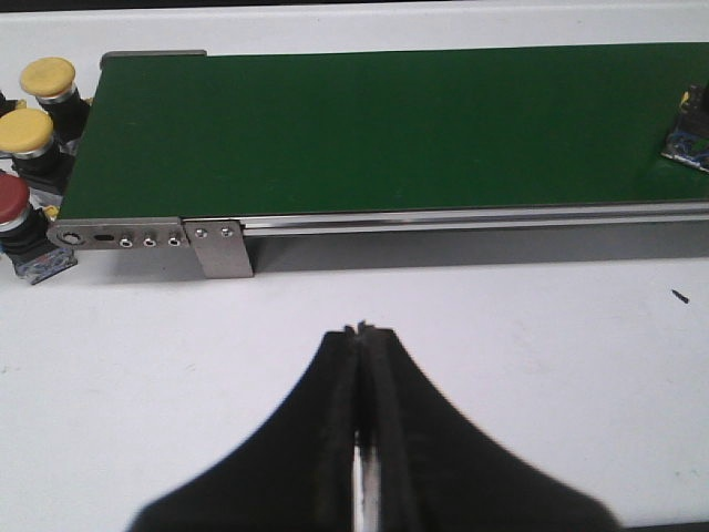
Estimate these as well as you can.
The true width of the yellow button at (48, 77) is thirty-seven millimetres.
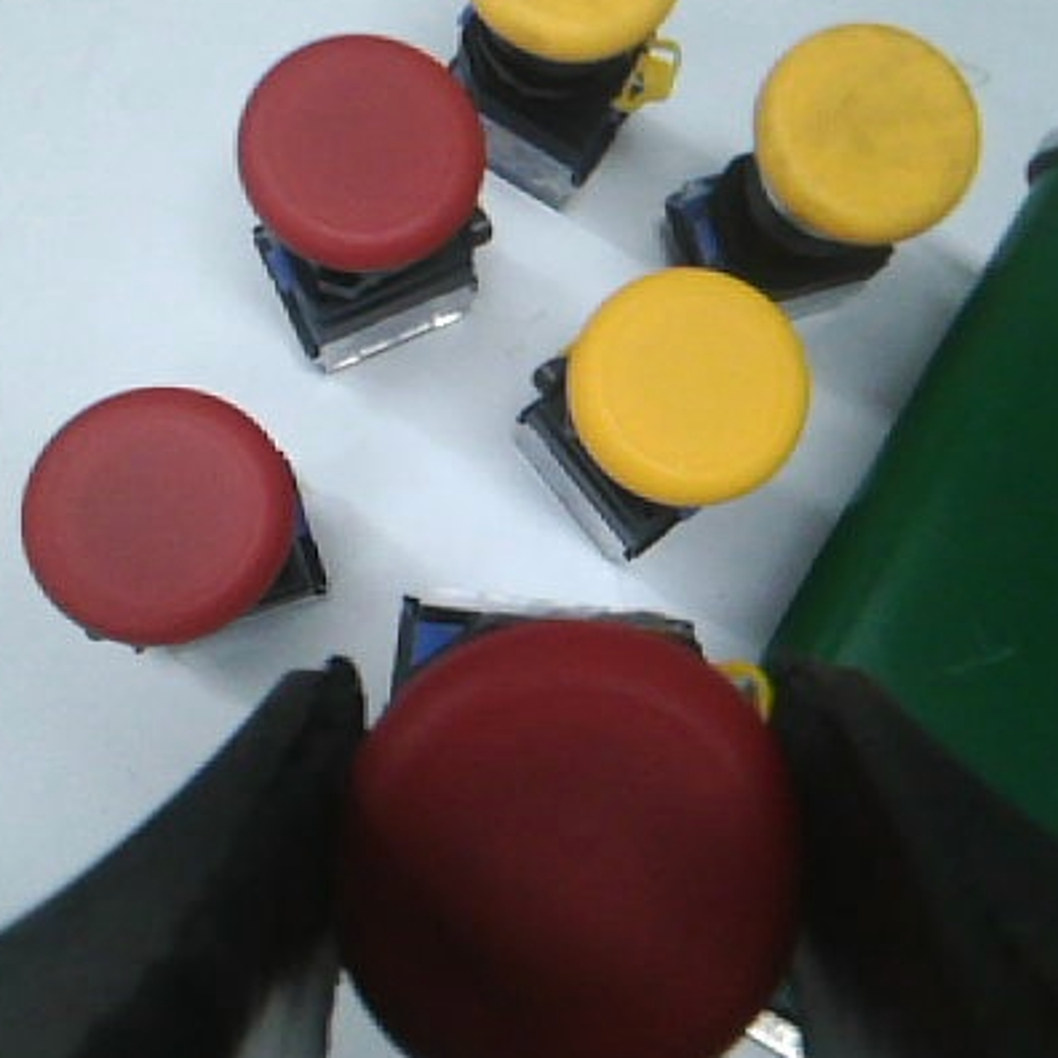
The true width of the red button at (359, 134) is thirty-eight millimetres.
